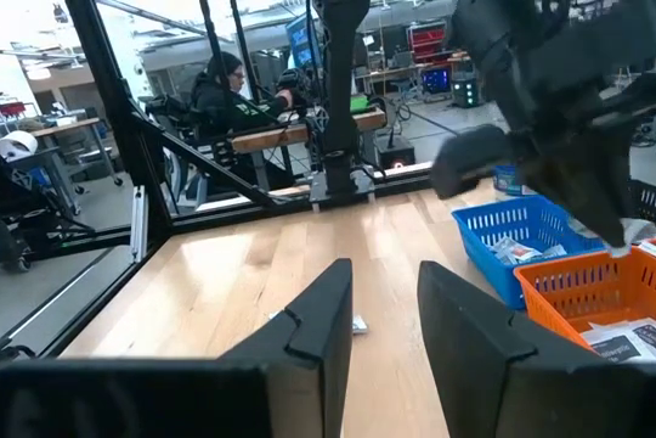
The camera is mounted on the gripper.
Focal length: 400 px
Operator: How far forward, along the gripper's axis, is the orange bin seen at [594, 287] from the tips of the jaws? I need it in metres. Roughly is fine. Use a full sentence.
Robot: The approach depth from the fingertips to the orange bin seen at [594, 287] is about 0.22 metres.
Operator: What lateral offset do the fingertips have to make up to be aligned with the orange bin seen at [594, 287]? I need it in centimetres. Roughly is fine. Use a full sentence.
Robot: The lateral move that lines the hand up with the orange bin seen at [594, 287] is 22 centimetres to the right.
